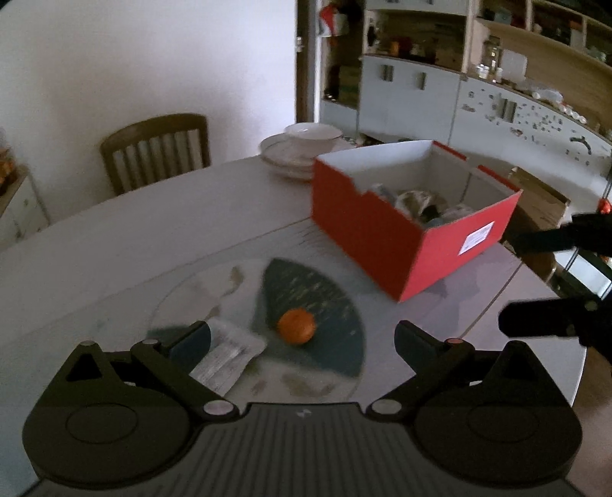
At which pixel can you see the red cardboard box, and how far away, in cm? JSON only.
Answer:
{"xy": [386, 245], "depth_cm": 32.2}

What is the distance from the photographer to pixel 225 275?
1.217 ft

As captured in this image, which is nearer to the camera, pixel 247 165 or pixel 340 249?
pixel 340 249

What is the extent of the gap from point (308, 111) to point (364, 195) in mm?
3192

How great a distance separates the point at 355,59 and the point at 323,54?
40.0 centimetres

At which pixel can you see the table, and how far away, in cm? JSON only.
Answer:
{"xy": [115, 245], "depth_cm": 41.4}

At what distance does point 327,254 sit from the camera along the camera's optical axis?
0.406 m

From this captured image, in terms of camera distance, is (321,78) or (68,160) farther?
(321,78)

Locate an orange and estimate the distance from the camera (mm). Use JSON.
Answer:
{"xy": [297, 326], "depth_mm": 284}

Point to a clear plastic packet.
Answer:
(230, 354)

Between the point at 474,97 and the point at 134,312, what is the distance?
7.192 feet

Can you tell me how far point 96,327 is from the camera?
0.955 ft

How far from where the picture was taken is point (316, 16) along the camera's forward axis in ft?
7.388

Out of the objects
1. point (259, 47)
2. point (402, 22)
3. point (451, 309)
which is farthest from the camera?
point (402, 22)

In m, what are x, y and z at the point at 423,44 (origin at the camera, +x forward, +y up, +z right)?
(1.834, 1.836, 1.054)

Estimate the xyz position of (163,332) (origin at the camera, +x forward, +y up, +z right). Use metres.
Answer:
(0.298, -0.091, -0.162)

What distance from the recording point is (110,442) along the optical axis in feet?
0.120

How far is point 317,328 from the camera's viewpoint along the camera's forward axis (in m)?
0.312

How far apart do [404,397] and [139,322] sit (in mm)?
335

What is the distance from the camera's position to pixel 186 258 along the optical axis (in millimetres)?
393

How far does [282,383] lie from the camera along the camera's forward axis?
26.1 centimetres
